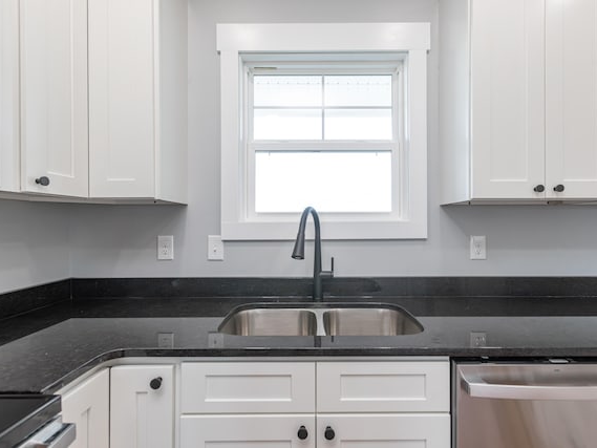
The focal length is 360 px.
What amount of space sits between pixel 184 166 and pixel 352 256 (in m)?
0.95

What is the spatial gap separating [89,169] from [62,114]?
0.74ft

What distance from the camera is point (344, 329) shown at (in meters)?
1.70

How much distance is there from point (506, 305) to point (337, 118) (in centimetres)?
123

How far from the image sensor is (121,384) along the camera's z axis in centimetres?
113

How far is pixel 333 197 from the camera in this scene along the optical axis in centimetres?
191

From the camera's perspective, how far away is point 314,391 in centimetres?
113

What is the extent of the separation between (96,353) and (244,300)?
77 centimetres

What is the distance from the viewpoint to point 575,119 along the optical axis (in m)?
1.44

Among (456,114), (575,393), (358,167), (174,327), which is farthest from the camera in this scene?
(358,167)

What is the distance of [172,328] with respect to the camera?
1.31 m

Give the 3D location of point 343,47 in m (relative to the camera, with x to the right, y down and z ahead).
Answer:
(0.23, -0.88, 1.80)

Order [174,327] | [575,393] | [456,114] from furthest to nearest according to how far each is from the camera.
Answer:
[456,114] → [174,327] → [575,393]

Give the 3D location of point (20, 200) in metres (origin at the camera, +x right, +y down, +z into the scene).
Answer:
(-1.16, -0.10, 1.56)

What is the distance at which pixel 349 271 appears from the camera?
1.83m

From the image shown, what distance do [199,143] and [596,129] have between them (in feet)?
5.81

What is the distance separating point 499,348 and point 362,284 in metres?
0.81

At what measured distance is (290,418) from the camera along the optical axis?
3.71 ft

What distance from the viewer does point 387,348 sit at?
110 cm

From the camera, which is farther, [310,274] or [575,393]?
[310,274]

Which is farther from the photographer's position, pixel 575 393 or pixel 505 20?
pixel 505 20

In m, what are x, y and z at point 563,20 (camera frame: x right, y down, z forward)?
(1.08, -0.83, 1.44)

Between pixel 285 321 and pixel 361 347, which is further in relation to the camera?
pixel 285 321
